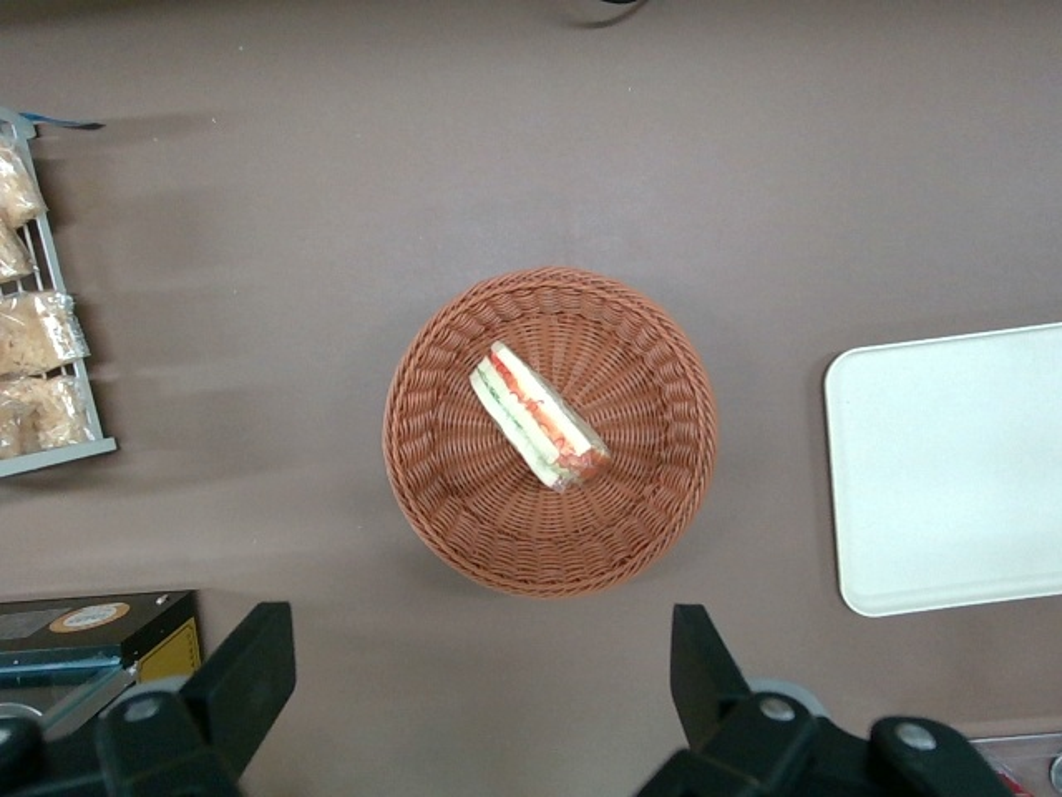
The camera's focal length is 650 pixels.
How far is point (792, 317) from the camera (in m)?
0.607
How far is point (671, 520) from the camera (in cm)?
57.7
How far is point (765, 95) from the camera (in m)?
0.587
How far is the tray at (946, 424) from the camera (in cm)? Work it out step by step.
True span ≈ 26.3 cm
Edges: (941, 339), (961, 605)
Apparent span = √((961 − 941)² + (605 − 339)²) = 267 px
Depth = focal length × true span / apparent span = 650 × 26.3 / 267 = 64.0 cm
